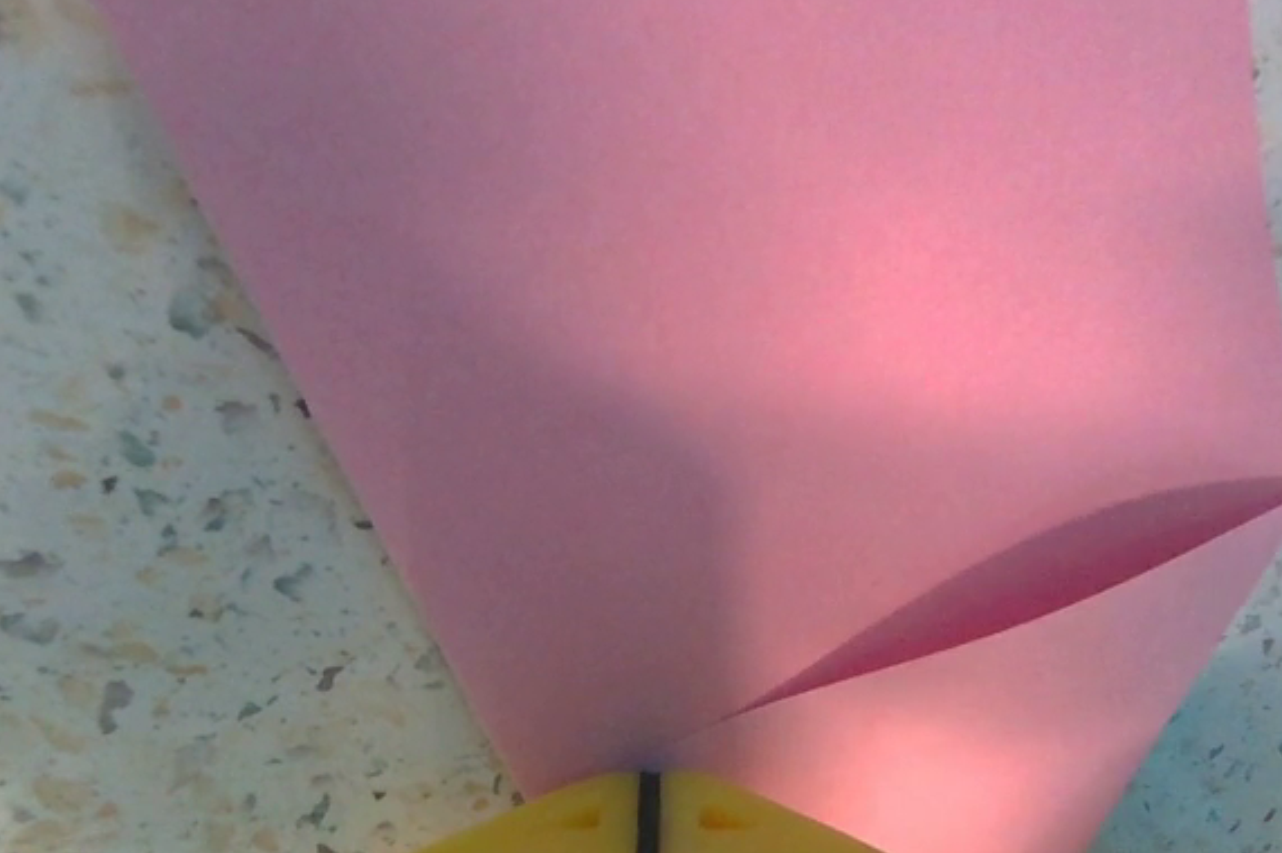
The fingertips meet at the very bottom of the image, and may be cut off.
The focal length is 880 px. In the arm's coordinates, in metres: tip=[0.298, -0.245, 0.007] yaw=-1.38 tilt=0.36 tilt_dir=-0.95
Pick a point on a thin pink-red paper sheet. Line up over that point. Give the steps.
Thin pink-red paper sheet: at (780, 335)
Where the gripper would land: (647, 814)
Error right in the picture ≈ 0.013 m
Error up in the picture ≈ 0.050 m
Picture right, in the arm's axes = (cos(yaw), sin(yaw)) = (cos(-1.38), sin(-1.38)) = (0.190, -0.982)
Picture up, in the arm's axes = (-sin(yaw), cos(yaw)) = (0.982, 0.190)
Move = error right · picture right + error up · picture up = 0.013 · (0.190, -0.982) + 0.050 · (0.982, 0.190) = (0.052, -0.003) m
Goal = tip + move = (0.298, -0.245) + (0.052, -0.003) = (0.350, -0.248) m
Length of the move = √(0.052² + (-0.003)²) = 0.052 m
Lined up to begin with (within 0.02 m)? 0.052 ≥ 0.02, so no
